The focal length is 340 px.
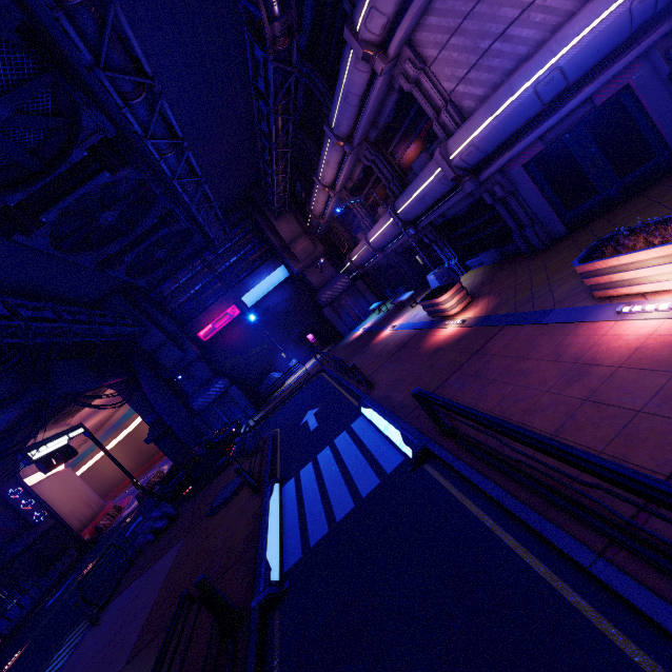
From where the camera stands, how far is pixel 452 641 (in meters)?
3.53

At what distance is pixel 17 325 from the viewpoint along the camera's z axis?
1194 cm

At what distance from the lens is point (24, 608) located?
73.7ft

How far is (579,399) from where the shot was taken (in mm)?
4769

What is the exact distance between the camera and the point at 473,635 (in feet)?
11.3

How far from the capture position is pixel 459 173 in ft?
35.5

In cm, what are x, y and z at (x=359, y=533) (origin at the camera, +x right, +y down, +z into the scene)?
(42, 352, 601)

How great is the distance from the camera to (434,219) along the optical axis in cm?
1523

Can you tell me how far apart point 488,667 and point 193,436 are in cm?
2507

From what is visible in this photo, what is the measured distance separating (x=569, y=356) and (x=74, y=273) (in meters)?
21.5

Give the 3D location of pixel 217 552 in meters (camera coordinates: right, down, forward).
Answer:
(-3.21, 5.87, 9.13)

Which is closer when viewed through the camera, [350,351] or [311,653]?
[311,653]

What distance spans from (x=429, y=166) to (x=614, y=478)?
11956mm

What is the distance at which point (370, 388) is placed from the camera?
1159 centimetres

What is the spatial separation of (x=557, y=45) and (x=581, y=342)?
7.33 meters

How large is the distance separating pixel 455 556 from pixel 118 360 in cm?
2779

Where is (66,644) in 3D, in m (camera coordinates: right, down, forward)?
(-9.76, 11.17, 12.22)

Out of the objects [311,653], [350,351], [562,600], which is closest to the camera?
[562,600]

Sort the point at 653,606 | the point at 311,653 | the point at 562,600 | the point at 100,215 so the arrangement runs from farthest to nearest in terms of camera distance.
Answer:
the point at 100,215 > the point at 311,653 > the point at 562,600 > the point at 653,606

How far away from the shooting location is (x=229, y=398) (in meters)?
25.4

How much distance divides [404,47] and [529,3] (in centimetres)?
329

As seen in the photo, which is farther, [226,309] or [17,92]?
[226,309]

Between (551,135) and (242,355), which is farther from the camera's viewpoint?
(242,355)
